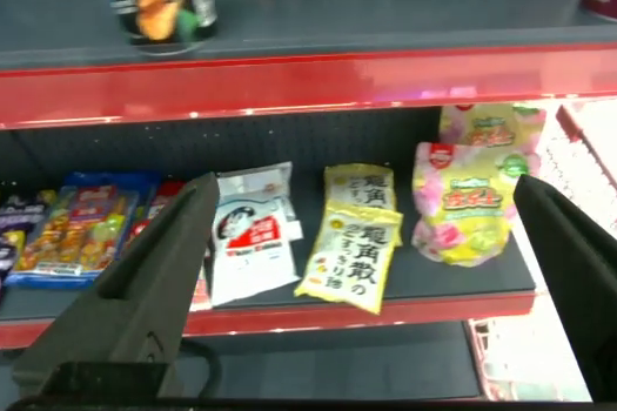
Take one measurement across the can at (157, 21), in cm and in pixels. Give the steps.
Actual span ≈ 6.4 cm
Edge pixels: (119, 21), (215, 21)
Span in pixels = 215 - 119 = 96 px
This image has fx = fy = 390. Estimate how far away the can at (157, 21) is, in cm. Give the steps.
Distance = focal length · actual span / span in pixels = 390 · 6.4 / 96 = 26.0 cm
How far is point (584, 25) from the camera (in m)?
0.304
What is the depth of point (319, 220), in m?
0.702
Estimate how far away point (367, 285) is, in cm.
60.5
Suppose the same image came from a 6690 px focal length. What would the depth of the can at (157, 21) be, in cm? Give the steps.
Distance = focal length · actual span / span in pixels = 6690 · 6.4 / 96 = 446.0 cm
